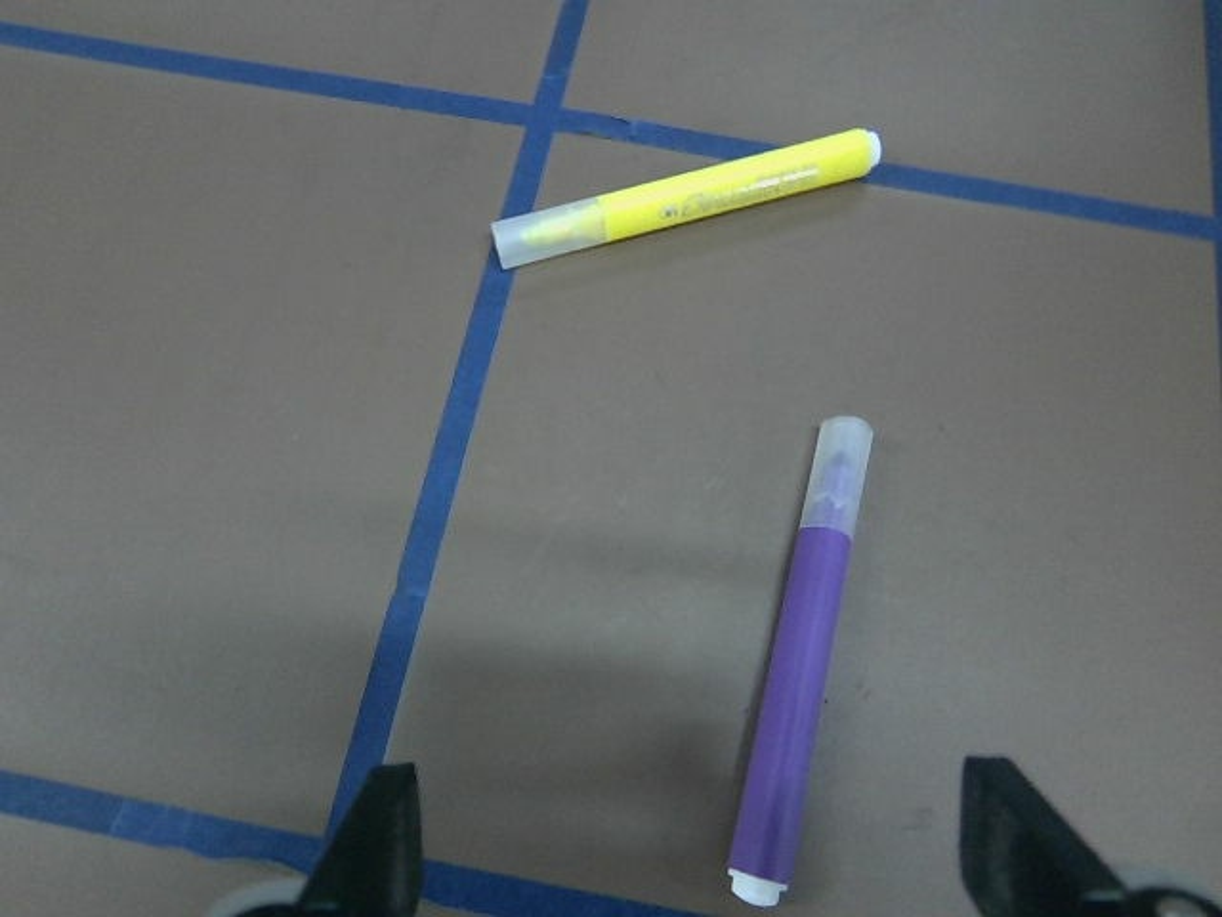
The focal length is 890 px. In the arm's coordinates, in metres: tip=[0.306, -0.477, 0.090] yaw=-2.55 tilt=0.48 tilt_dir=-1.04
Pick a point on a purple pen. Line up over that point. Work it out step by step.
Purple pen: pixel (778, 772)
Going straight down, the gripper lands at: (657, 788)
Error right in the picture ≈ 0.031 m
Error up in the picture ≈ 0.003 m
Picture right, in the arm's axes = (cos(yaw), sin(yaw)) = (cos(-2.55), sin(-2.55)) = (-0.830, -0.558)
Picture up, in the arm's axes = (-sin(yaw), cos(yaw)) = (0.558, -0.830)
Move = error right × picture right + error up × picture up = 0.031 × (-0.830, -0.558) + 0.003 × (0.558, -0.830) = (-0.024, -0.020) m
New position = tip + move = (0.306, -0.477) + (-0.024, -0.020) = (0.282, -0.497) m
Distance to move = √((-0.024)² + (-0.020)²) = 0.031 m
Lined up to begin with (within 0.02 m)? 0.031 ≥ 0.02, so no
